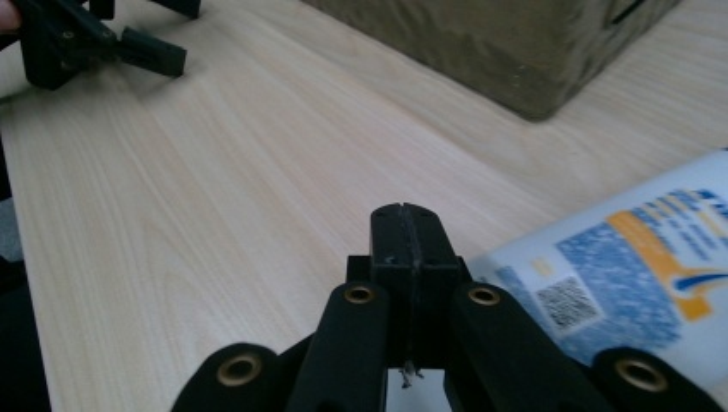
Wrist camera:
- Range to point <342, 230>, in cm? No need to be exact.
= 18
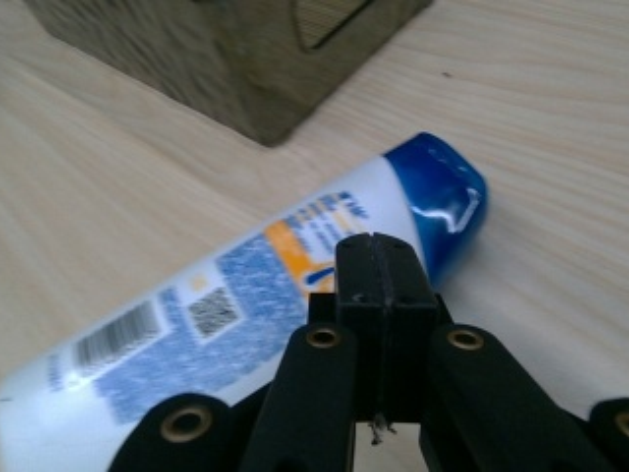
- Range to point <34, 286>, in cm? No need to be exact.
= 20
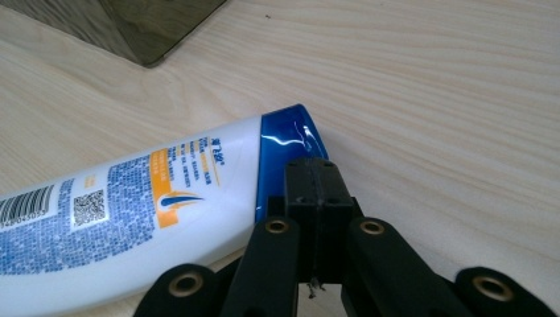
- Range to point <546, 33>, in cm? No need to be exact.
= 18
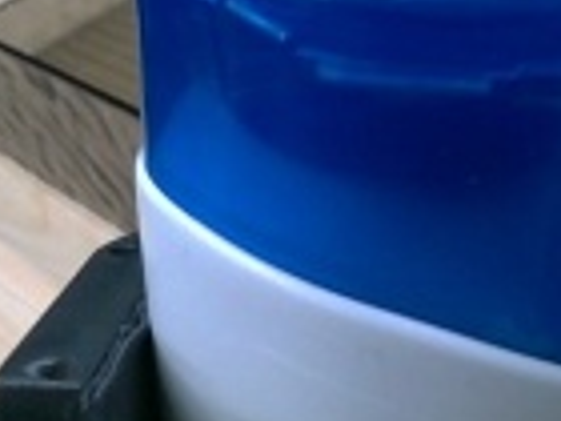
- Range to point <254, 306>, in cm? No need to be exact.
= 7
